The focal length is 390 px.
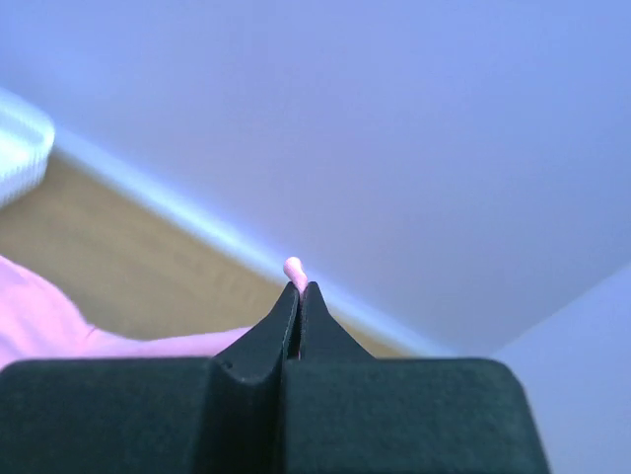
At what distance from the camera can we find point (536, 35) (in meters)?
0.414

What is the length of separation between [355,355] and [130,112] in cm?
77.8

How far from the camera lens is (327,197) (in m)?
0.666

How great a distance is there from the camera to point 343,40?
50.1cm

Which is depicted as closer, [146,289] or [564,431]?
[564,431]

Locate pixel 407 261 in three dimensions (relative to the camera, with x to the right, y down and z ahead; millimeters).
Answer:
(158, 37, 684)

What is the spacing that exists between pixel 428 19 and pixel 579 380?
0.505m

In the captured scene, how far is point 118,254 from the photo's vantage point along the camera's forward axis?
70.9cm

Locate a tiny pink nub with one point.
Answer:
(294, 268)

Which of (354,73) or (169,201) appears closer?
(354,73)

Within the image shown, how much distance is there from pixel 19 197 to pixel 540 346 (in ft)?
3.122

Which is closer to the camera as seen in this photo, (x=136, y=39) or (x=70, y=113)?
(x=136, y=39)

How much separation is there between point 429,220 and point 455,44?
258mm

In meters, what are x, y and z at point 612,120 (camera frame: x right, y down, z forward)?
(0.334, -0.134, 0.436)

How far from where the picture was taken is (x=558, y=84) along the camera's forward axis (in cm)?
43.4

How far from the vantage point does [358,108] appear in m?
0.550

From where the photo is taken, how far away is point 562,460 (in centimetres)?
47.9

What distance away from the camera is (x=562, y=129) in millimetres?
462
